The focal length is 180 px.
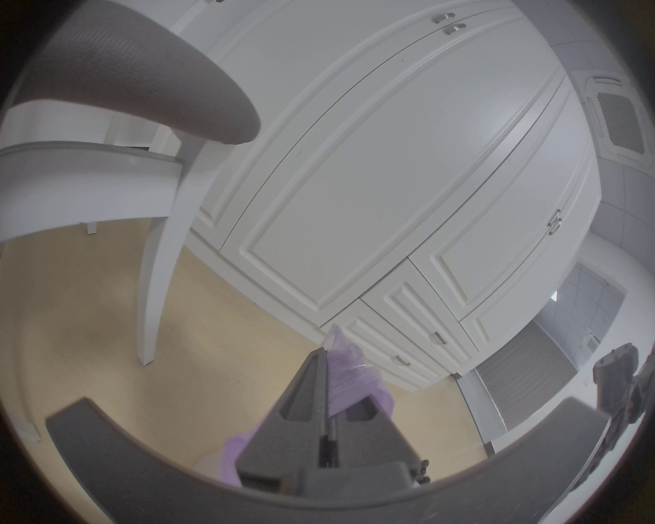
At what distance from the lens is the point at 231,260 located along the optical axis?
19.00 inches

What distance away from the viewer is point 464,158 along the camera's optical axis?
0.340 metres

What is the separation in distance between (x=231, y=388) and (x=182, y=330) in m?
0.173

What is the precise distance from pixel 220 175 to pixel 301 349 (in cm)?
57.7

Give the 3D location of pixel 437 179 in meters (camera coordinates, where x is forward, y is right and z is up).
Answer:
(0.371, 0.274, 0.207)

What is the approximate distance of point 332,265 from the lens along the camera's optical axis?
48.1 centimetres

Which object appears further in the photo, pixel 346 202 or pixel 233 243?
pixel 233 243

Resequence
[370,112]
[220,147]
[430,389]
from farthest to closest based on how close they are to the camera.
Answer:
[430,389] > [370,112] > [220,147]

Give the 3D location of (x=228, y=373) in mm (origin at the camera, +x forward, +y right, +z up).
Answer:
(336, -230, -258)

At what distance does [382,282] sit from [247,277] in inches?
15.97

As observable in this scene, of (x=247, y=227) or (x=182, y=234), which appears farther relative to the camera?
(x=247, y=227)

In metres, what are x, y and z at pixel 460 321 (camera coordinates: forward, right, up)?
(0.570, 0.522, -0.228)

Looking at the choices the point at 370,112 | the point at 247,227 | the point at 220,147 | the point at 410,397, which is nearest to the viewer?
the point at 220,147

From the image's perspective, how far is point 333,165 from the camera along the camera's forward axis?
371 millimetres

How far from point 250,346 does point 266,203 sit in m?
0.382

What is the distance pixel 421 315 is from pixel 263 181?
62.5 cm

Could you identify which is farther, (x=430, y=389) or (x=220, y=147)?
(x=430, y=389)

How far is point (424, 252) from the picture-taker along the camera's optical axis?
0.455m

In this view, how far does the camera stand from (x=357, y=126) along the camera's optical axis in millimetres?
330

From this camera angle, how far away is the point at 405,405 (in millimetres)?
707

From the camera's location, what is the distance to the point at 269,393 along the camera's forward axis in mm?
371

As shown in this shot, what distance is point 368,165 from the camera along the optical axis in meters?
0.368

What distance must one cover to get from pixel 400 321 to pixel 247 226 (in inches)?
22.13
